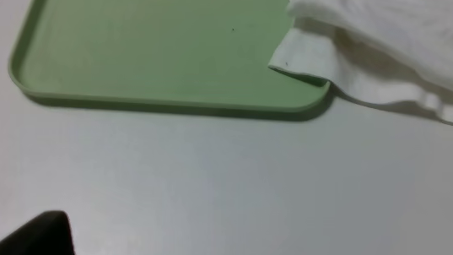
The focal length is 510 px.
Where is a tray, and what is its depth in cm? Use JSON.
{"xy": [158, 8], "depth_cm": 44.9}
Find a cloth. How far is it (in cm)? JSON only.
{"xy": [406, 6], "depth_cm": 41.1}
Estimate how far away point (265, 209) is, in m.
0.35
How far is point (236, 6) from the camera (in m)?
0.45
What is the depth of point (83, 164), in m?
0.38
